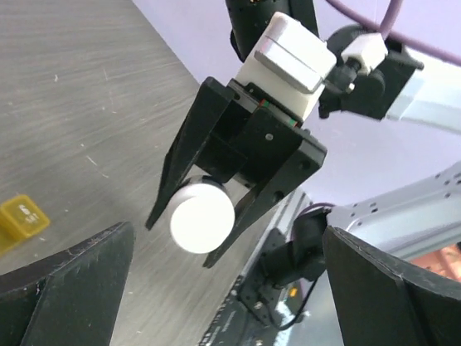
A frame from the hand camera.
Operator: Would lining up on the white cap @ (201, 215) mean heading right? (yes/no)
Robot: no
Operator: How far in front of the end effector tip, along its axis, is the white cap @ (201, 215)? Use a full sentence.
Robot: Moving straight along its axis, the tool tip reaches the level of the white cap @ (201, 215) after 4.4 cm.
